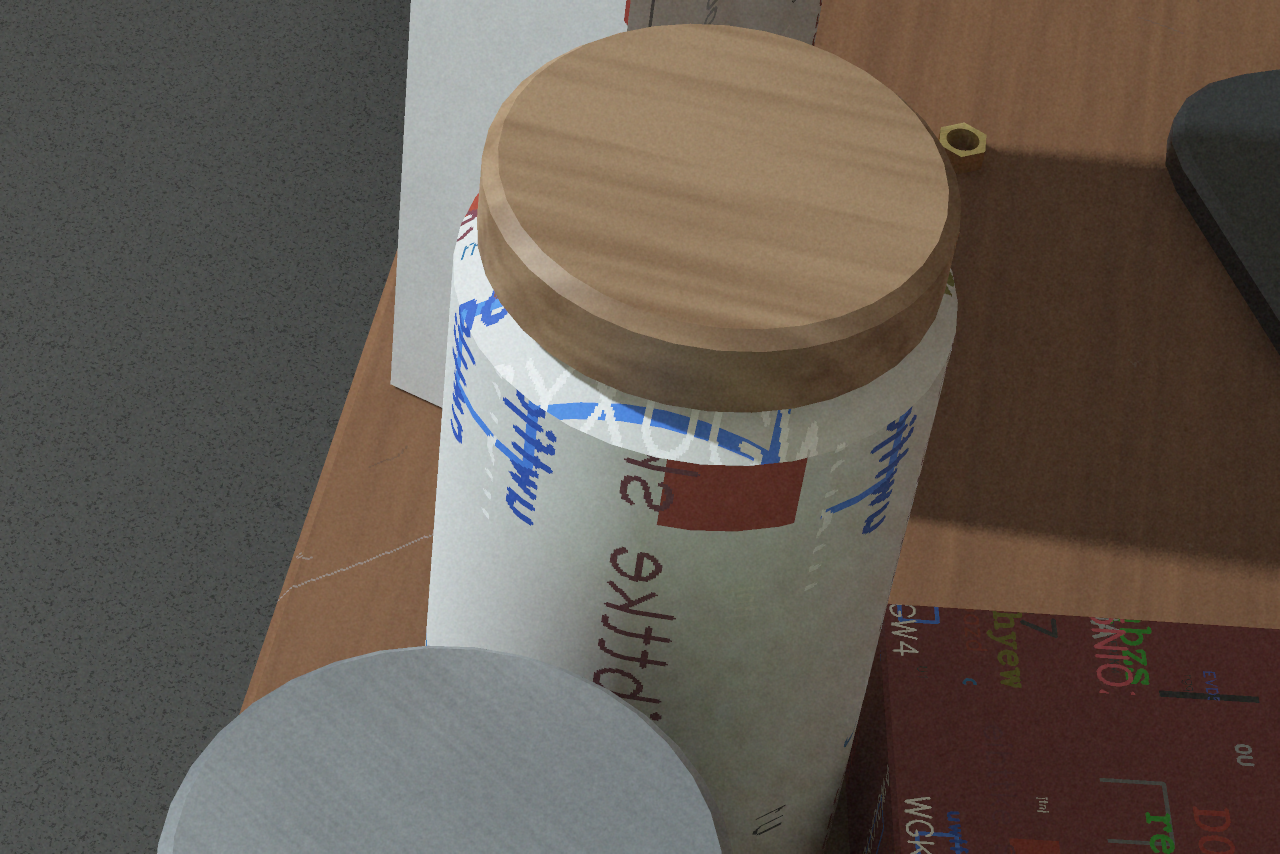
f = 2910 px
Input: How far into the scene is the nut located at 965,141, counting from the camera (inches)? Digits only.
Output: 24
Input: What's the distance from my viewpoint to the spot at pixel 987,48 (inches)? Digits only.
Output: 25
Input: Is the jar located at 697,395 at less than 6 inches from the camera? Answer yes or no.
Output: No.
